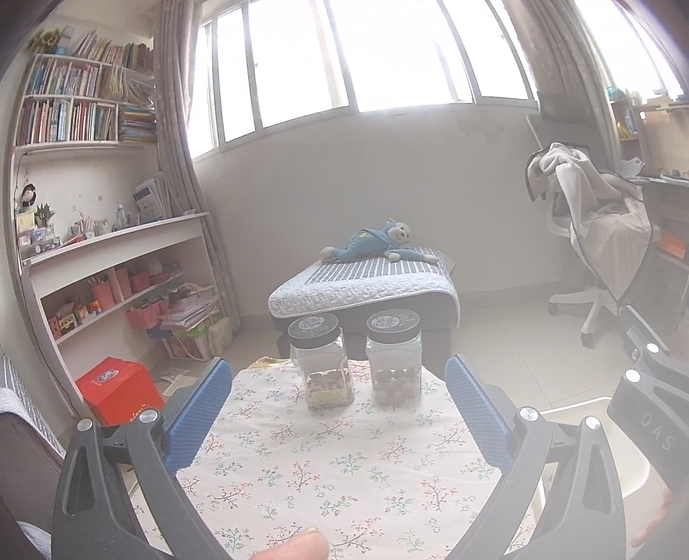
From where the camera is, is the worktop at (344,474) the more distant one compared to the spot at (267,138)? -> No.
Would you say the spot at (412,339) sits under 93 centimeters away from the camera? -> Yes.
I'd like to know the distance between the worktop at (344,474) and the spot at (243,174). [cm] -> Just about 138.0 centimeters.
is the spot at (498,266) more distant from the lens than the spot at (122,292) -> Yes.
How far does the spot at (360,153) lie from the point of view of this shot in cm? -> I'd say 114.2 centimeters.
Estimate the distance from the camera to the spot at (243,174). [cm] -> It's roughly 125.8 centimeters from the lens.
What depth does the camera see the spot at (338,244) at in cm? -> Looks like 129.9 centimeters.
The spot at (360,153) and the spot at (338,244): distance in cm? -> I get 46.4 centimeters.
